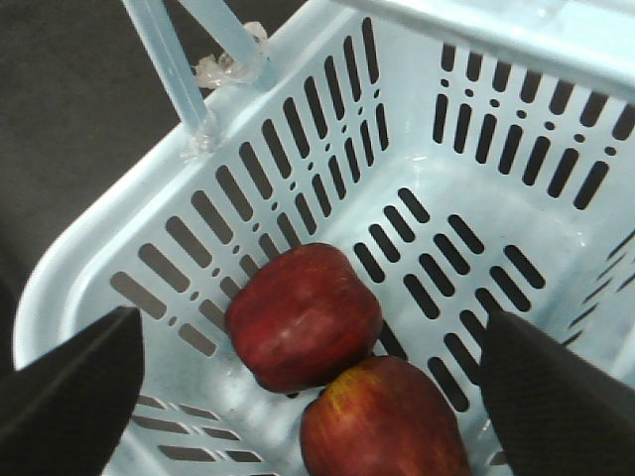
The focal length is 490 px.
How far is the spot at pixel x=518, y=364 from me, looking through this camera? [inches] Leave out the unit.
4.0

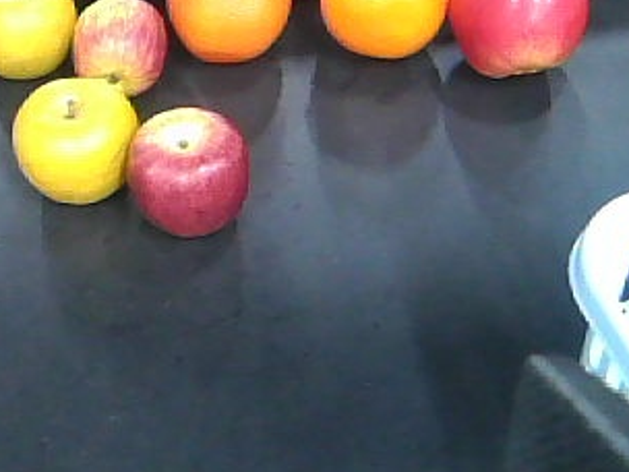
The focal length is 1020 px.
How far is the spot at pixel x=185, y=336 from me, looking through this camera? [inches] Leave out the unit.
23.4

